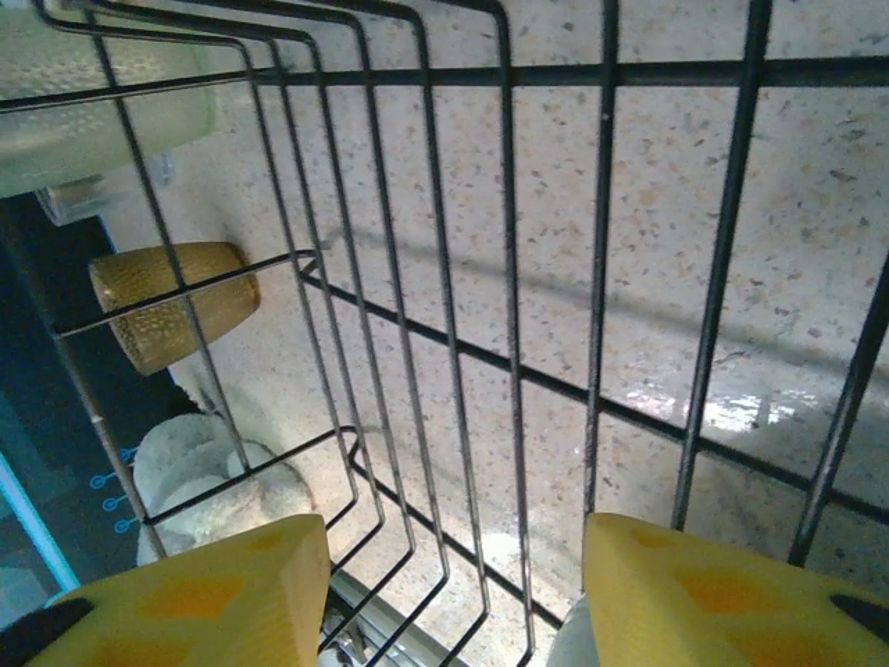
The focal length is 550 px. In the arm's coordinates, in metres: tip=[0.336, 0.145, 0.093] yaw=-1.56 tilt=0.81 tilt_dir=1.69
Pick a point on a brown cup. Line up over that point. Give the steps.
Brown cup: pixel (156, 336)
Spot straight below the gripper: (685, 354)
Offset right in the picture: about -0.258 m
Offset up in the picture: about -0.073 m (as if seen from straight overhead; perspective puts the point's pixel above the landing spot)
Picture right, in the arm's axes = (cos(yaw), sin(yaw)) = (cos(-1.56), sin(-1.56)) = (0.011, -1.000)
Picture up, in the arm's axes = (-sin(yaw), cos(yaw)) = (1.000, 0.011)
Move = offset right * picture right + offset up * picture up = -0.258 * (0.011, -1.000) + (-0.073) * (1.000, 0.011) = (-0.076, 0.257) m
Target = tip + move = (0.336, 0.145) + (-0.076, 0.257) = (0.260, 0.402) m
Distance to move = sqrt((-0.076)^2 + 0.257^2) = 0.268 m
Lined up before moving (within 0.02 m)? 0.268 >= 0.02, so no
